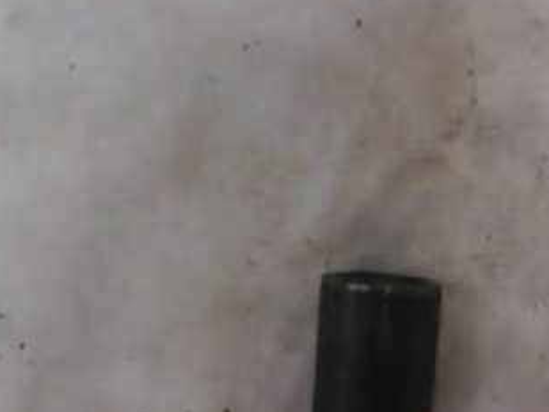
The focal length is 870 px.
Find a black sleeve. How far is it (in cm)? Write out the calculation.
Pixel: (375, 393)
Opposite edges: (312, 393), (433, 401)
Size in the image = √((433 − 312)² + (401 − 393)²) = 121 px
True size ≈ 1.8 cm
Depth = focal length × true size / size in the image = 870 × 1.8 / 121 = 12.9 cm
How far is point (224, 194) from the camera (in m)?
0.130
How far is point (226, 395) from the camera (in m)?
0.134
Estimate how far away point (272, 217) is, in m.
0.131
